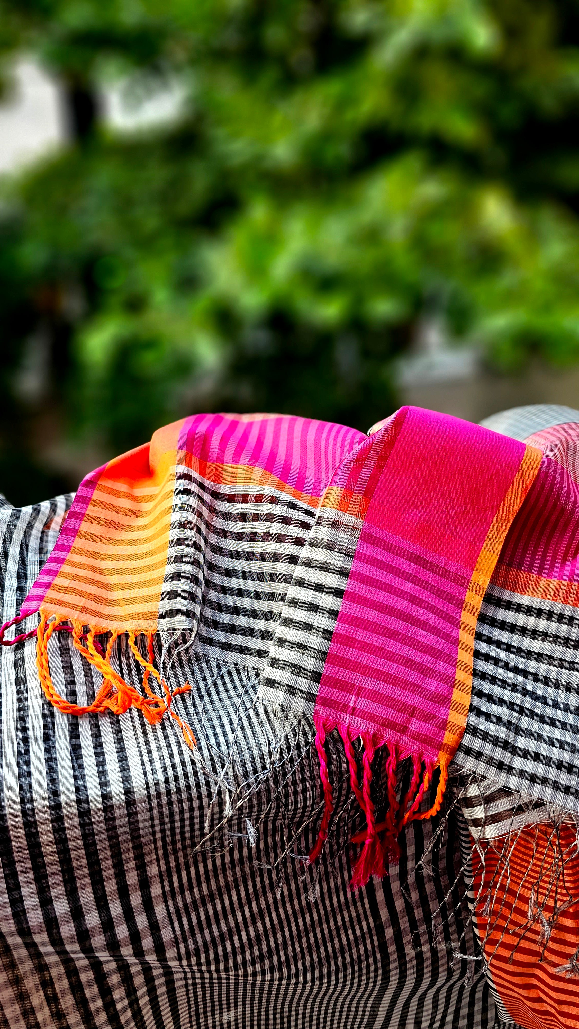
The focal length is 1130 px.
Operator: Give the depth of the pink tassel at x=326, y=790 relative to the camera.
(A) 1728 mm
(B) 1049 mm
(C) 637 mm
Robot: (C)
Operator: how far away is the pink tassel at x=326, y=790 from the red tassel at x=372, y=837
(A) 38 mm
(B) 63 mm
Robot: (A)
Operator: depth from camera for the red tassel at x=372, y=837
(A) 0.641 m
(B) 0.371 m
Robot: (A)
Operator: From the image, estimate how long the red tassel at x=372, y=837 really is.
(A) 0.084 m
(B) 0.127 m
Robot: (A)
